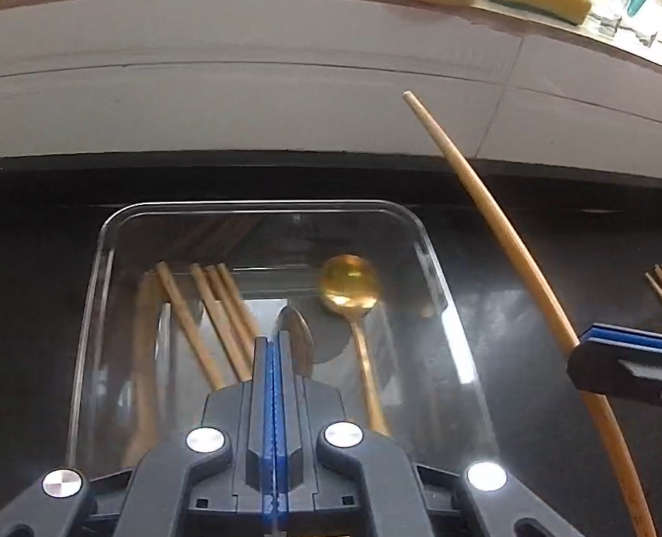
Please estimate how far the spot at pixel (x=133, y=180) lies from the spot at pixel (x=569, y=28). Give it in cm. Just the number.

35.9

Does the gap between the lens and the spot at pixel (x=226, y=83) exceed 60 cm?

no

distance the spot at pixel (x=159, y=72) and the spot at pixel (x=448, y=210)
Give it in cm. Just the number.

25.9

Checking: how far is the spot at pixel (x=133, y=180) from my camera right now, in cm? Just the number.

31.1

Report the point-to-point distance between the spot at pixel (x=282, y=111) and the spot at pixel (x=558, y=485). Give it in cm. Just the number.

32.1

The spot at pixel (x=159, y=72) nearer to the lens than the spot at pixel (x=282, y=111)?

yes

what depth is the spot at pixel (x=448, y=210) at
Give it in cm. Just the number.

38.6

